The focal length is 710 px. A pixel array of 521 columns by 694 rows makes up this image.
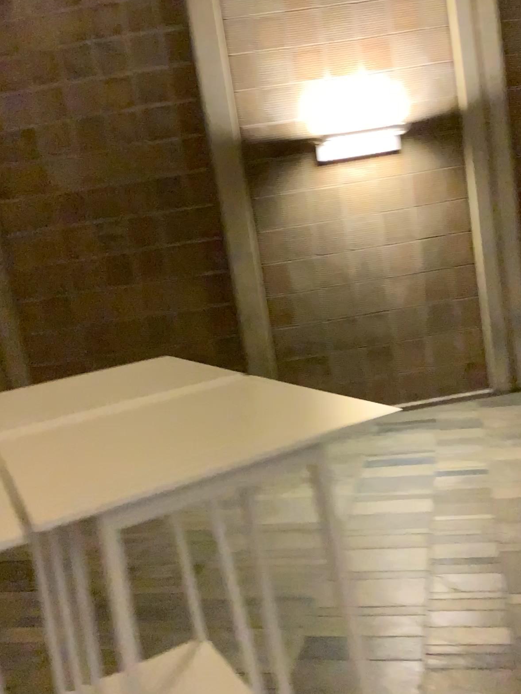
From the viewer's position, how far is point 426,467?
4.18 metres

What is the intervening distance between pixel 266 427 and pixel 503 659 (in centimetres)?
163

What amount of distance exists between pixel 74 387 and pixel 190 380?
0.33 meters

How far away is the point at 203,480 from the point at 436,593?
202cm

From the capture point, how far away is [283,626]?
2677 millimetres

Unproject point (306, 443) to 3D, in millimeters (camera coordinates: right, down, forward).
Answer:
(75, 155, 1135)

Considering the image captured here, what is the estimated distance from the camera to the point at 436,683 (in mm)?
2261

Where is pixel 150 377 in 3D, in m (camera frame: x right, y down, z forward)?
(-0.28, 0.08, 1.79)

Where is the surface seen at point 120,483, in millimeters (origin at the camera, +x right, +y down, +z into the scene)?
(-206, 201, 1051)

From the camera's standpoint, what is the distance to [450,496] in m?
3.67

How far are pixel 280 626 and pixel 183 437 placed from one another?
1.69 meters

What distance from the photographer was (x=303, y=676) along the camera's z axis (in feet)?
7.87

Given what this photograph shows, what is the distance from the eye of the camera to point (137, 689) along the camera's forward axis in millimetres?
2002

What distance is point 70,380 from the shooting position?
1.90 meters

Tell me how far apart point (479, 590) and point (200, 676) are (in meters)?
1.28

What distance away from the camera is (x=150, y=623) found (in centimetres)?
291

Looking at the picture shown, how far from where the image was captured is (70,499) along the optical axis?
39.4 inches
